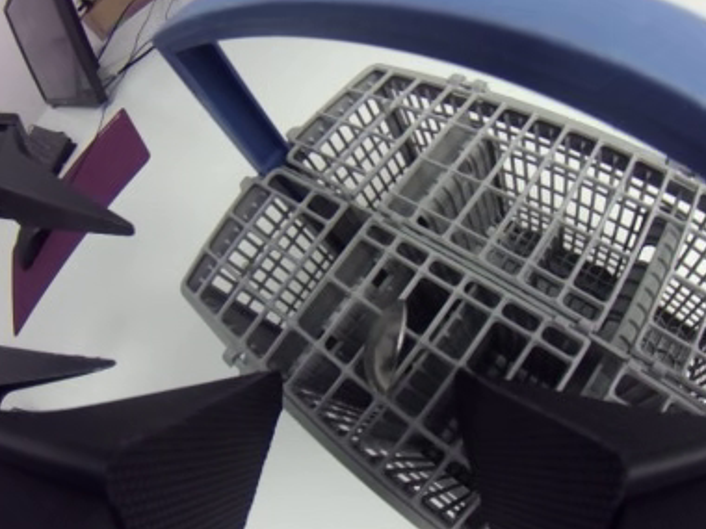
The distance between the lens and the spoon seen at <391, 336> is 12 centimetres.
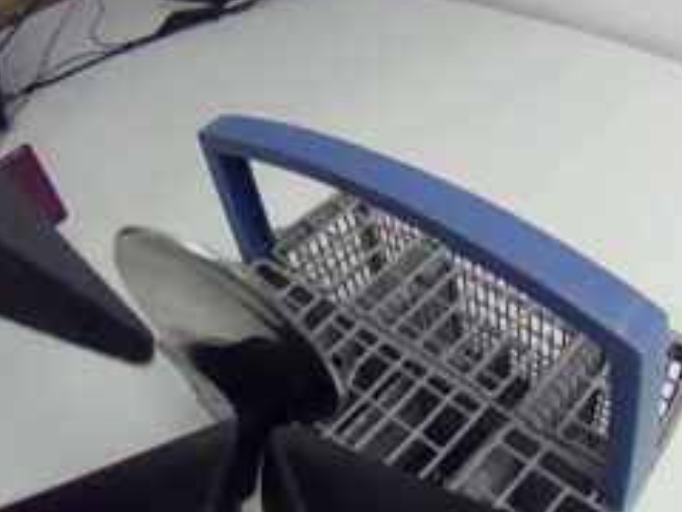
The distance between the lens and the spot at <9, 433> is 44 centimetres.
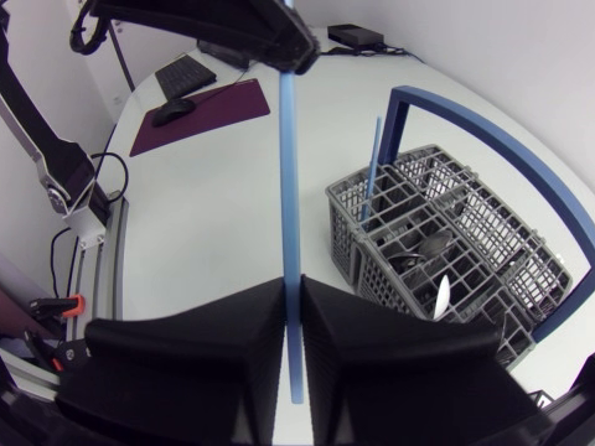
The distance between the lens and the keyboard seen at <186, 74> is 82 centimetres.
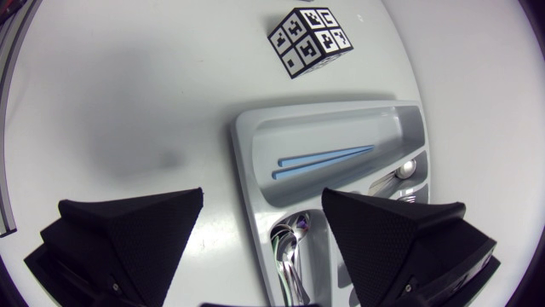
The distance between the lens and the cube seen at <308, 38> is 16 centimetres.
